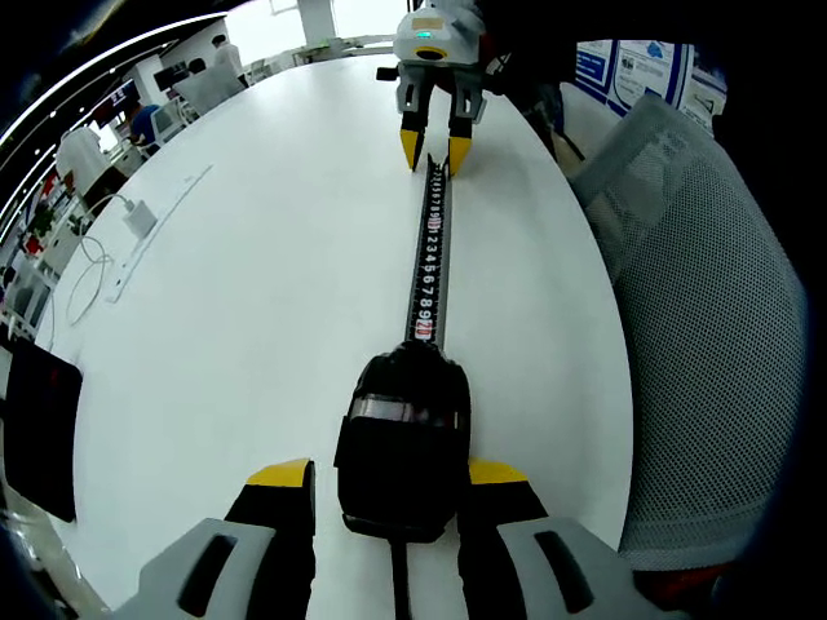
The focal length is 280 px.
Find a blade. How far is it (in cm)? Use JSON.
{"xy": [429, 257], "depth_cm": 20.5}
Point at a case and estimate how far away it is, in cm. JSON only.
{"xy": [402, 439], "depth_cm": 7.5}
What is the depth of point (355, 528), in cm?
7.2
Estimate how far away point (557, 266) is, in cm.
21.1
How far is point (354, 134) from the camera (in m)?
0.340
